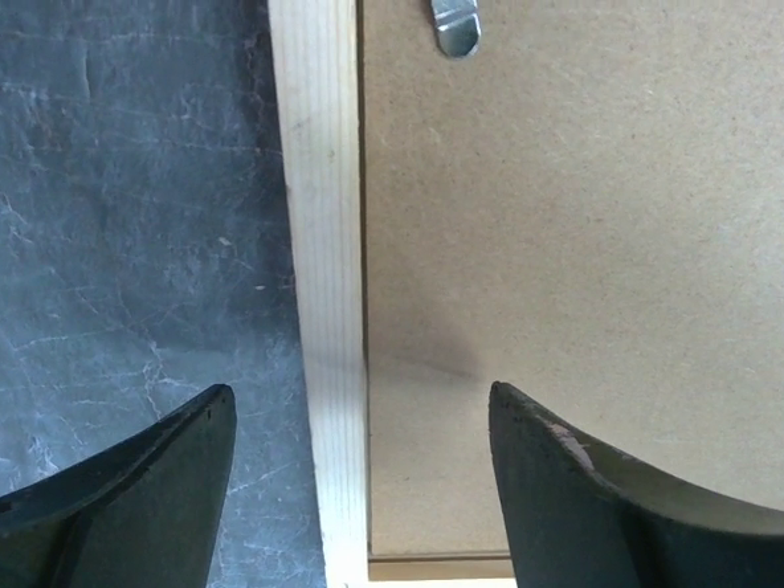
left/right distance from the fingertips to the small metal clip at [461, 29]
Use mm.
That's 21 mm to the right.

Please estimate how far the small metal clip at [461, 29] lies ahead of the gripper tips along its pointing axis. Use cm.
Approx. 3.8 cm.

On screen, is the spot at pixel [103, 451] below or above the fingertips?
In the picture, the spot at pixel [103, 451] is below the fingertips.

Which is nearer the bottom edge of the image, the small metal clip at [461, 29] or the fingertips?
The fingertips are closer to the bottom edge than the small metal clip at [461, 29].

